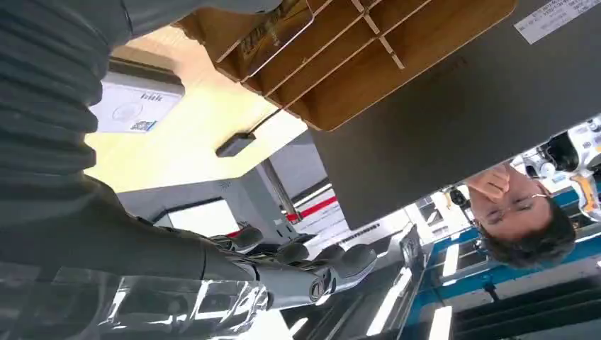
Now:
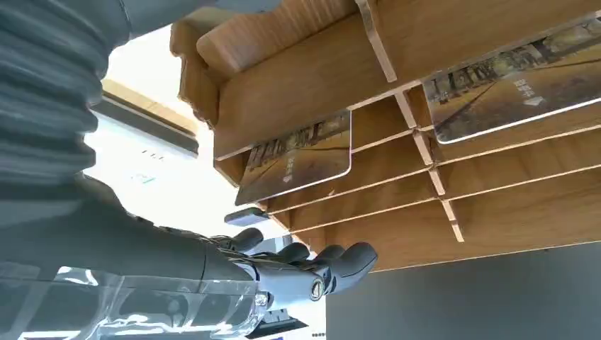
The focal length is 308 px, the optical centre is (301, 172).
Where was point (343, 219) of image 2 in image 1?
[318, 80]
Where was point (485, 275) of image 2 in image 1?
[431, 98]
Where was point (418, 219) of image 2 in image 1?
[370, 67]
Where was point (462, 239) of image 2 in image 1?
[403, 66]
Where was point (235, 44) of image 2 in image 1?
out of view
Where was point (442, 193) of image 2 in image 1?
[378, 31]
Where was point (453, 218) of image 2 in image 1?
[391, 50]
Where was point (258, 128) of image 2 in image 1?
[239, 25]
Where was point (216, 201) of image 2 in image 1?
[205, 136]
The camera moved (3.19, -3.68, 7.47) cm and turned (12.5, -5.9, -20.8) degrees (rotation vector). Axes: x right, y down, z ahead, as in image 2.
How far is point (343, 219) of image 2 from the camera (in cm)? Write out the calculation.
Same point in image 1: (318, 80)
Lens distortion: small
With the camera's turn undone = (318, 80) rotated by (-12.5, 5.9, 20.8) degrees = (367, 165)
Parallax in y = 165 - 219 = -54 px
Pixels from centre = 165 - 172 = -7 px
Depth = (focal length * move down - pixels from centre * move ahead) / parallax = (308 * (-3.68) - (-7) * 7.47) / (-54) = (-1133.44 - (-52.29)) / (-54) = -1081.15 / (-54) = 20.0 cm
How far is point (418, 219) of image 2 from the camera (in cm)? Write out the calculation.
Same point in image 1: (370, 67)
Lens distortion: small
With the camera's turn undone = (370, 67) rotated by (-12.5, 5.9, 20.8) degrees = (421, 171)
Parallax in y = 171 - 219 = -48 px
Pixels from centre = 171 - 172 = -1 px
Depth = (focal length * move down - pixels from centre * move ahead) / parallax = (308 * (-3.68) - (-1) * 7.47) / (-48) = (-1133.44 - (-7.47)) / (-48) = -1125.97 / (-48) = 23.5 cm
